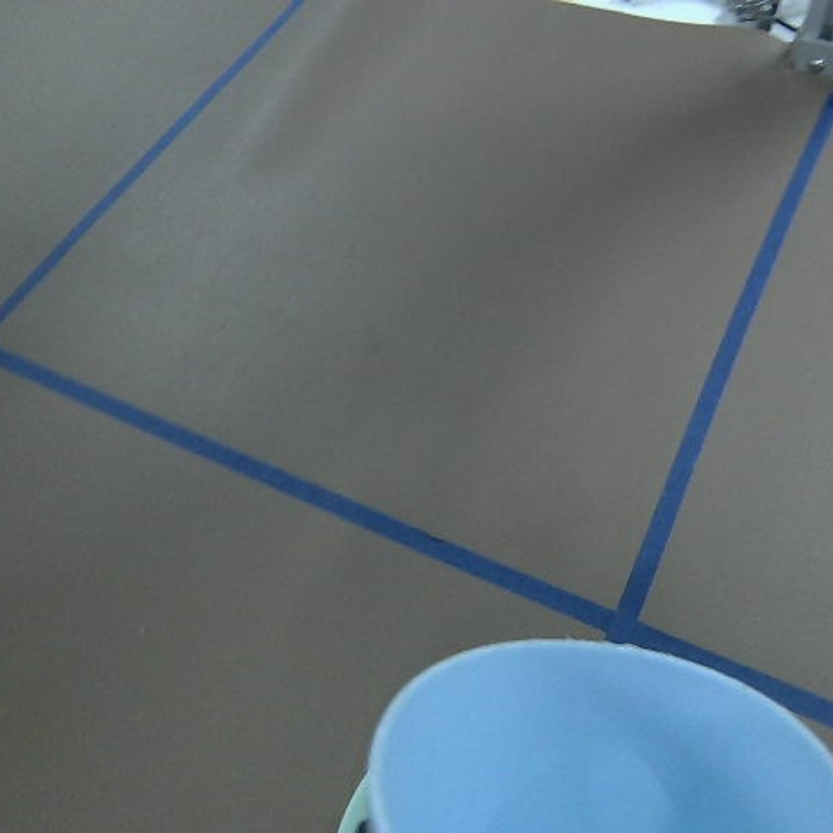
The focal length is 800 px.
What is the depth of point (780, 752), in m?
0.183
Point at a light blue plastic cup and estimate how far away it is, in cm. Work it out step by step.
Location: (604, 750)
Edges: (375, 736), (814, 736)
Size in pixels = 814 - 375 = 439 px
True size ≈ 10.0 cm
Depth = focal length × true size / size in pixels = 800 × 10.0 / 439 = 18.2 cm
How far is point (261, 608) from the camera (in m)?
0.365
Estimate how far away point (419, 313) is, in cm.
44.7
